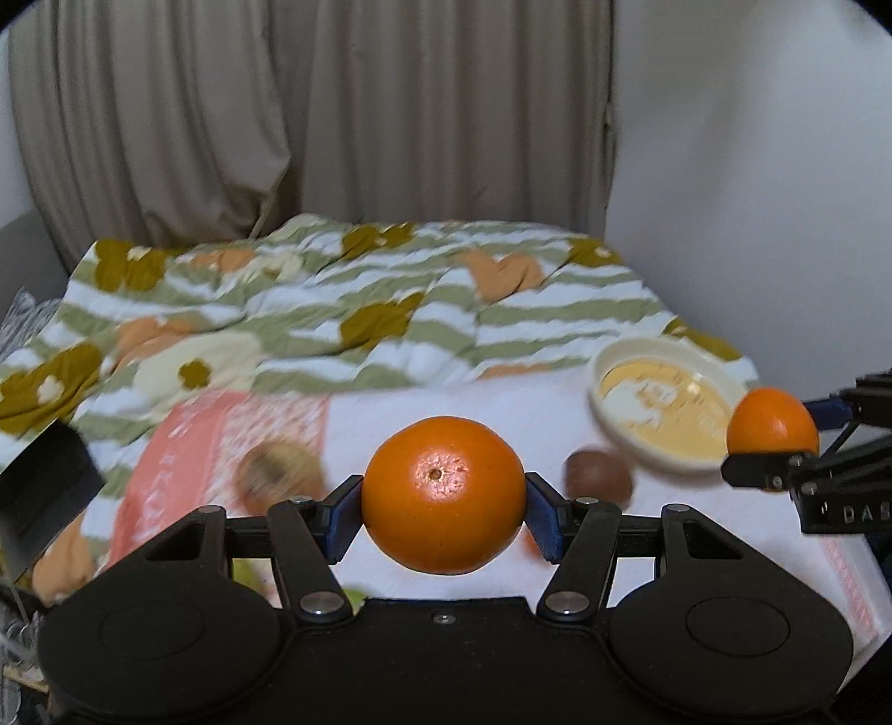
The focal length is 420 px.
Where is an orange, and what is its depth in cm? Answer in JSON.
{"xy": [444, 487], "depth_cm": 12.5}
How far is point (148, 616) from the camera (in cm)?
4.7
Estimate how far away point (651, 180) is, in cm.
104.1
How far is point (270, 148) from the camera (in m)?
1.030
